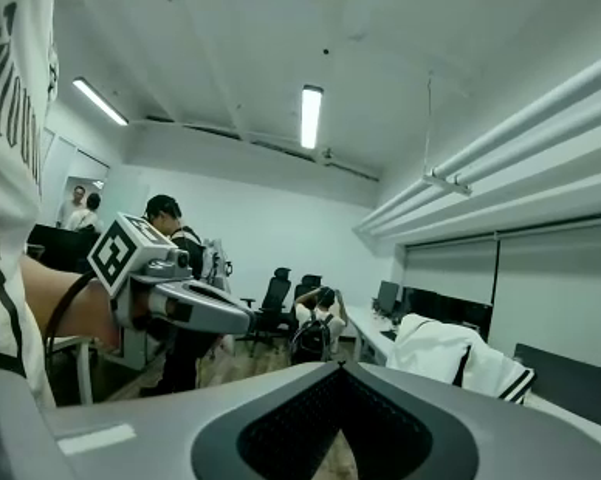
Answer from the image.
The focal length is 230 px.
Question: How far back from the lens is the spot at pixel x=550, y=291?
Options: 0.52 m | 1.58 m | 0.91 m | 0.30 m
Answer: 0.91 m

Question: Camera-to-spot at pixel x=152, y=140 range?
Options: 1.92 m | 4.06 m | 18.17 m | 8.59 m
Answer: 4.06 m

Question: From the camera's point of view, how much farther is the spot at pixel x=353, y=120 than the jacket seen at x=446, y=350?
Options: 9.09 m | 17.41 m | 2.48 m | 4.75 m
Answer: 2.48 m

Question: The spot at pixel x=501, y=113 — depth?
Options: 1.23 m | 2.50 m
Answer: 1.23 m

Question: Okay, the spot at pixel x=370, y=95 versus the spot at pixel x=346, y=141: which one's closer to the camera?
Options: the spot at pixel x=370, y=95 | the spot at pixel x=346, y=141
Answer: the spot at pixel x=370, y=95

